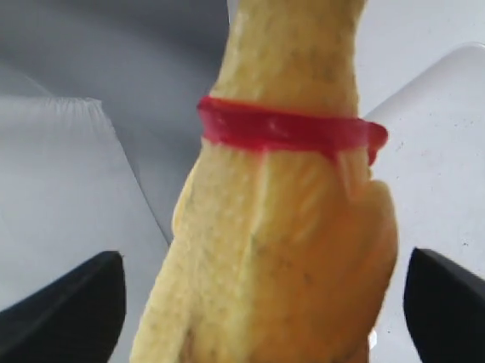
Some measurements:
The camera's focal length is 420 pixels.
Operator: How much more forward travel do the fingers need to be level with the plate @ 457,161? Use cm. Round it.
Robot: 21
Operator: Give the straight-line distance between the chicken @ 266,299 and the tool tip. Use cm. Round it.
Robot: 4
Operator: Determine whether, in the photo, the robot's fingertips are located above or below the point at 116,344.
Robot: above
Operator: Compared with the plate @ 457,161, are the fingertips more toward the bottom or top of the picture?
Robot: bottom
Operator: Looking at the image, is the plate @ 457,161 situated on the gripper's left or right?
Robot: right
